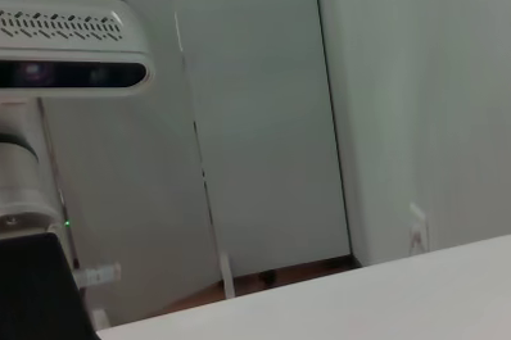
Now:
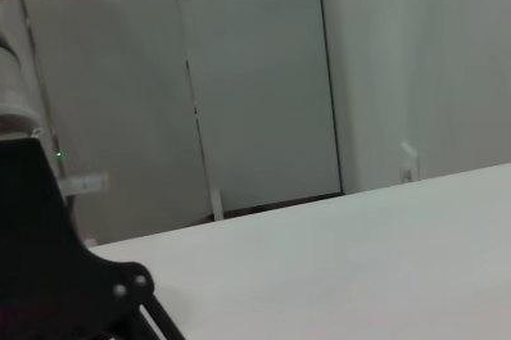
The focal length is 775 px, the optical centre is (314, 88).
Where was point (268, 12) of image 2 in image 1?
[274, 75]
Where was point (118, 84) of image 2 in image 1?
[127, 149]
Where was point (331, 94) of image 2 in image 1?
[338, 155]
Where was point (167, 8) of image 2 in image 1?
[175, 74]
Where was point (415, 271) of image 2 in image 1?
out of view
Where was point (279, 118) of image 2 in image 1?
[286, 180]
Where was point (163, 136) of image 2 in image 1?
[171, 201]
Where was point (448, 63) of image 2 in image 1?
[453, 126]
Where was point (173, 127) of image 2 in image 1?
[182, 192]
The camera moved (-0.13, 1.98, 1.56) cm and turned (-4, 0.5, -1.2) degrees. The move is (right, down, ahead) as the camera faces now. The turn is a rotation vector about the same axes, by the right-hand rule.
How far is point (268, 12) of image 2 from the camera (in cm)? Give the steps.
In image 1: (274, 75)
Lens distortion: small
Corrected for the turn = (274, 75) rotated by (4, -0.5, 1.2) degrees = (268, 20)
Disparity in y = 20 - 12 = 8 px, too small to triangulate
Estimated depth ≈ 194.0 cm
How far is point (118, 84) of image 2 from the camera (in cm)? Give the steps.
In image 1: (127, 149)
Lens distortion: small
Corrected for the turn = (127, 149) rotated by (4, -0.5, 1.2) degrees = (120, 91)
Disparity in y = 91 - 84 = 7 px, too small to triangulate
Estimated depth ≈ 193.4 cm
